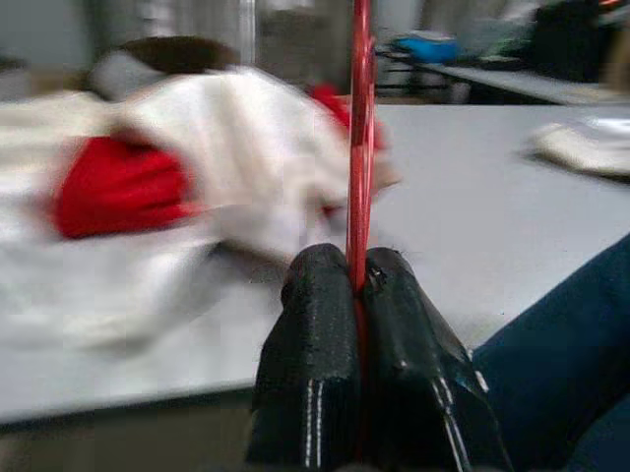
Query: depth of point 344,272
Measure in cm.
Result: 7.9 centimeters.
Query: how much further is point 158,236 than point 68,315 from the cam
Measure in cm.
Result: 4.3 centimeters.
Query: Depth of point 91,150 from the viewer (cm)?
Result: 29.9 centimeters.
Query: Could you estimate how far point 61,323 is from the camera (cm)?
Result: 22.8 centimeters.
Query: how far away is point 181,371 from the camera in this shot
Measure in cm.
Result: 21.3 centimeters.
